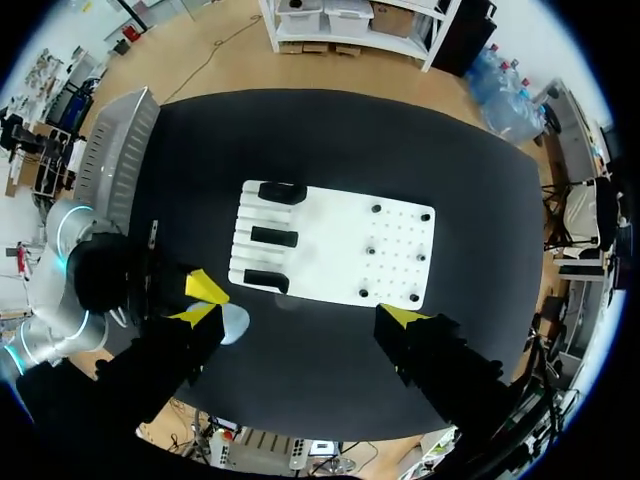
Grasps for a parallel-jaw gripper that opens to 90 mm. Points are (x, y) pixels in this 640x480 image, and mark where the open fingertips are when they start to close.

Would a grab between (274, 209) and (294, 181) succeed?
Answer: Yes

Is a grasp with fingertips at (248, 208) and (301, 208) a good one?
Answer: No

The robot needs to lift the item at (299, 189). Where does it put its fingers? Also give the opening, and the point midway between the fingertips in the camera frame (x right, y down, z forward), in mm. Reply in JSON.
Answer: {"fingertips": [[280, 212], [288, 179]], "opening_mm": 48, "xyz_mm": [-32, -53, 289]}

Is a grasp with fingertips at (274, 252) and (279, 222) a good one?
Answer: Yes

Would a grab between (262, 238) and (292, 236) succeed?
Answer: No

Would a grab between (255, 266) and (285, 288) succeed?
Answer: No

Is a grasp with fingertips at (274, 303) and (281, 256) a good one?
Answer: Yes

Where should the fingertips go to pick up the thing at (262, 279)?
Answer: [[268, 291], [272, 263]]

